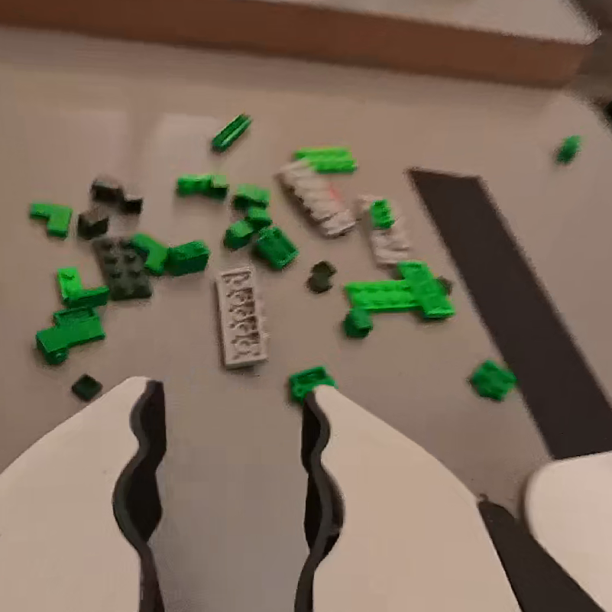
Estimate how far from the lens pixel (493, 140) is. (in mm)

431 mm

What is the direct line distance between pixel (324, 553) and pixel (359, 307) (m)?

0.206 m

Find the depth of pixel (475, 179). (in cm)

39.4 cm

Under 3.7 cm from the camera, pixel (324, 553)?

no

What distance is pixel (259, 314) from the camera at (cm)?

25.6 cm

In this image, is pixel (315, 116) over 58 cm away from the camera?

no

